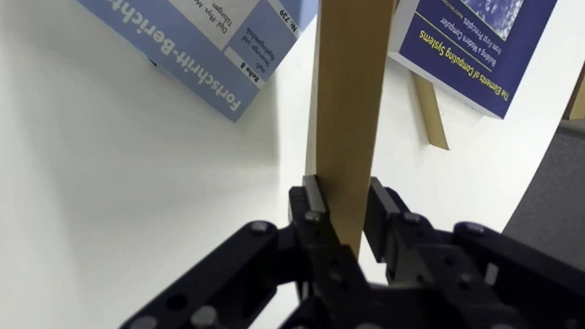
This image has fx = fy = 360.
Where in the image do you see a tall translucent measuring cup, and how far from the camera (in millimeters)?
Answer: I don't see the tall translucent measuring cup anywhere in the frame.
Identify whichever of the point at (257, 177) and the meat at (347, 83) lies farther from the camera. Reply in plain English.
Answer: No meat in view, so I can't say.
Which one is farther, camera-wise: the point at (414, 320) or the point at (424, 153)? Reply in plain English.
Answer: The point at (424, 153) is deeper.
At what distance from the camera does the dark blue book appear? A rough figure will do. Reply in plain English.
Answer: Around 328 mm.
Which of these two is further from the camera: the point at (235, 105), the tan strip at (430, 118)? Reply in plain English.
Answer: The more distant is the tan strip at (430, 118).
